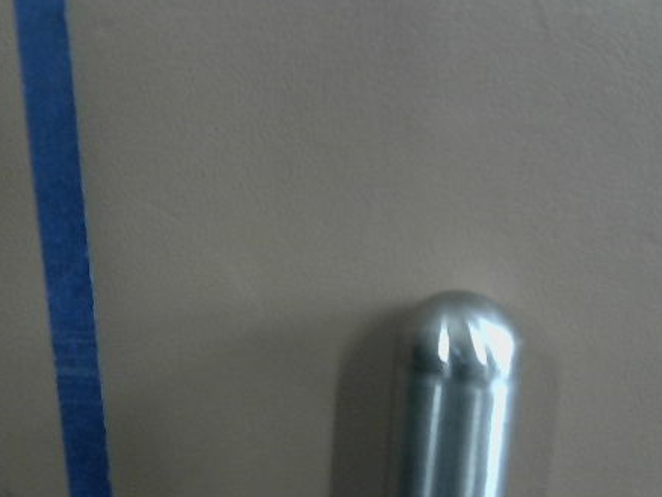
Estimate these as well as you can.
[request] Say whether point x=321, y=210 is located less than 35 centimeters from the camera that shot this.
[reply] yes
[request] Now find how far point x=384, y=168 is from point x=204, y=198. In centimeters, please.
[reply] Straight line: 3.7 centimeters.
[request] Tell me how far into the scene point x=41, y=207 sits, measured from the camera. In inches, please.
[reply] Point x=41, y=207 sits about 5.8 inches away.
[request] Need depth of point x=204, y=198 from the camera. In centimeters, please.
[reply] 14.4 centimeters.
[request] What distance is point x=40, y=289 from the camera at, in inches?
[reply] It's about 6.0 inches away.
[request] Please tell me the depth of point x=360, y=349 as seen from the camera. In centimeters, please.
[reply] Somewhere near 15.0 centimeters.
